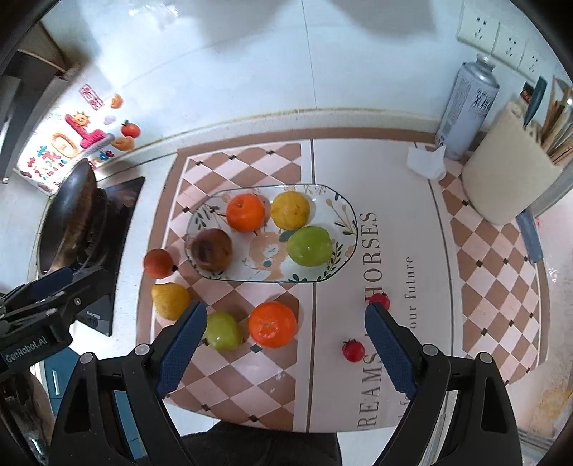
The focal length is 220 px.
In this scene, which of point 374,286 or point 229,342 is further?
point 374,286

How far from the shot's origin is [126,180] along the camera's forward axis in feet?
1.605

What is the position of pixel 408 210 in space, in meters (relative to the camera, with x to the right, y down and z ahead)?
(0.209, -0.055, 0.328)

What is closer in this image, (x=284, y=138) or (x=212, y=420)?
(x=212, y=420)

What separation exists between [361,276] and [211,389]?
29.4cm

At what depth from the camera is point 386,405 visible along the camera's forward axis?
9.16 inches

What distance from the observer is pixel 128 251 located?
40.1 centimetres

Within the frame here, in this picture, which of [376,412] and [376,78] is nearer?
[376,412]

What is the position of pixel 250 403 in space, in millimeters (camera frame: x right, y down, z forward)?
(-51, 240, 267)

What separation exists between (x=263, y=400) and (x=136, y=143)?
63.7 cm

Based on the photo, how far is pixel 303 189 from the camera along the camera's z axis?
13.62 inches

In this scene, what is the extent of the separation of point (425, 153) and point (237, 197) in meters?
0.371

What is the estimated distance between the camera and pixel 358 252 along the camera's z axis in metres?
0.320

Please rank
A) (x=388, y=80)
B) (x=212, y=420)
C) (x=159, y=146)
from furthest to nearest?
(x=159, y=146)
(x=388, y=80)
(x=212, y=420)

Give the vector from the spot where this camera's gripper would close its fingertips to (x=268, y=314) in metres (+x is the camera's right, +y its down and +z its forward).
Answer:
(-0.022, 0.053, 0.138)

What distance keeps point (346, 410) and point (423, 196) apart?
0.372 m

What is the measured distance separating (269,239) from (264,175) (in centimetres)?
13.3

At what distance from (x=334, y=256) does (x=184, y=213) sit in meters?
0.295

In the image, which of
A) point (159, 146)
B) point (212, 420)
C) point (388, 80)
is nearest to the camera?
point (212, 420)

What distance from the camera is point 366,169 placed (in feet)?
1.207

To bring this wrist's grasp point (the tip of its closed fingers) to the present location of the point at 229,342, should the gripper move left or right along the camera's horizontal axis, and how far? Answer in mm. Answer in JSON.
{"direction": "left", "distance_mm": 75}

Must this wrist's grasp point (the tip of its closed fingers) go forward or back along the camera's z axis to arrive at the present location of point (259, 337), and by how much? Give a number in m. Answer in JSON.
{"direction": "forward", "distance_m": 0.130}

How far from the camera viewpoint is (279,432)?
24.3cm

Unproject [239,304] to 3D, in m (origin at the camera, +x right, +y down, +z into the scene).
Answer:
(-0.069, 0.093, 0.324)

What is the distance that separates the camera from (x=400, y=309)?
28.0 centimetres

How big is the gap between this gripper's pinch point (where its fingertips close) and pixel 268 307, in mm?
152

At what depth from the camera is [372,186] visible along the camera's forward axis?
354 millimetres
